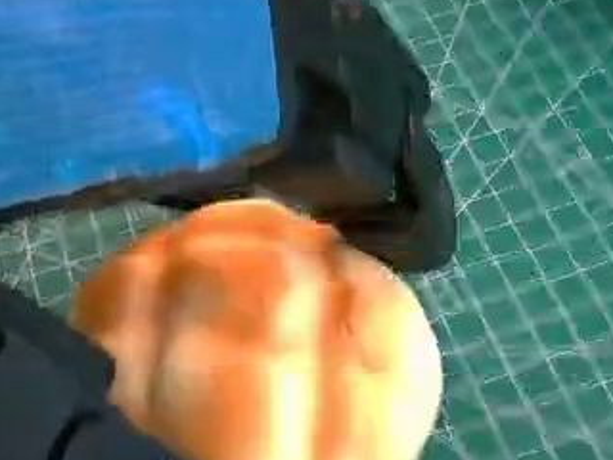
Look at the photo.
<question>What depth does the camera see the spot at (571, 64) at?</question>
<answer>9.1 inches</answer>
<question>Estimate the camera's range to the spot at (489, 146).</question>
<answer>8.5 inches</answer>
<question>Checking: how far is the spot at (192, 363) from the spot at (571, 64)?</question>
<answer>6.4 inches</answer>
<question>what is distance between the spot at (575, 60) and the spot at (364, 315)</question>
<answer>5.5 inches</answer>
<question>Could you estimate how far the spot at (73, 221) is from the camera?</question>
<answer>8.2 inches</answer>
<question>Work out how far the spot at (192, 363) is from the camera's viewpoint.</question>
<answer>4.8 inches</answer>
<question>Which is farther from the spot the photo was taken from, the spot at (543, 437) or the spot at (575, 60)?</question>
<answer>the spot at (575, 60)</answer>
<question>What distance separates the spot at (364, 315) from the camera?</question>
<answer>5.1 inches</answer>
